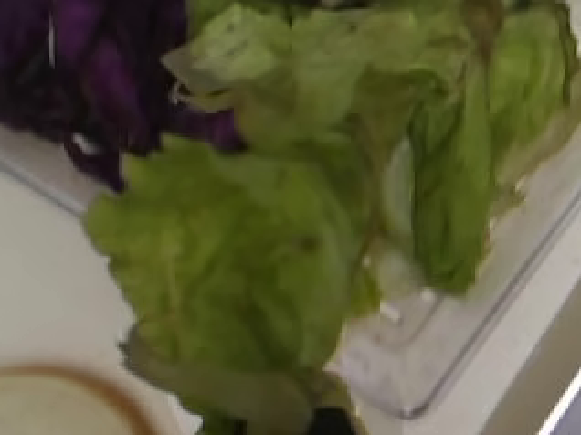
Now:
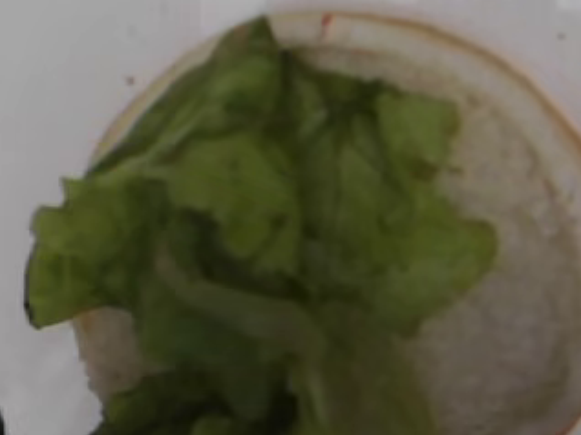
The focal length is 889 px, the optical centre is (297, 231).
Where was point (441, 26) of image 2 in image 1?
[49, 367]
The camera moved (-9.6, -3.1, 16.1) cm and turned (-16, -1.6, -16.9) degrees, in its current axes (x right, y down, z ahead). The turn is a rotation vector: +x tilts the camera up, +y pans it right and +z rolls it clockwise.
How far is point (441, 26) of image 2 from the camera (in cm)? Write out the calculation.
In image 1: (49, 367)
Lens distortion: small
Without the rotation = (49, 367) rotated by (16, 1.6, 16.9) degrees = (81, 46)
Parallax in x = 81 − 441 = -360 px
Pixels from centre = 81 − 297 = -216 px
Depth = (focal length × move right − pixels from centre × move ahead) ÷ parallax = (889 × (-9.6) − (-216) × 16.1) ÷ (-360) = (-8534.4 − (-3477.6)) ÷ (-360) = -5056.8 ÷ (-360) = 14.0 cm
